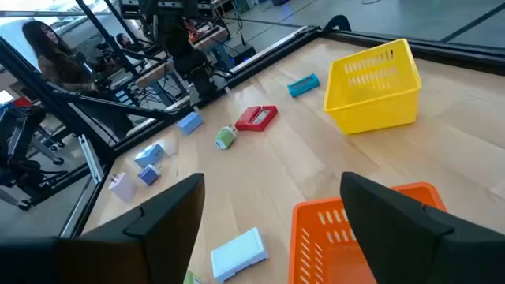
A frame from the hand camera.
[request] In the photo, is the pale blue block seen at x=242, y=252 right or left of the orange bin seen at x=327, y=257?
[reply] Left
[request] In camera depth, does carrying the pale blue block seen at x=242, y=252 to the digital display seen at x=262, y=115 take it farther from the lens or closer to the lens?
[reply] Farther
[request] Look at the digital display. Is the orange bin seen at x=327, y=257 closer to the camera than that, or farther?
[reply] Closer
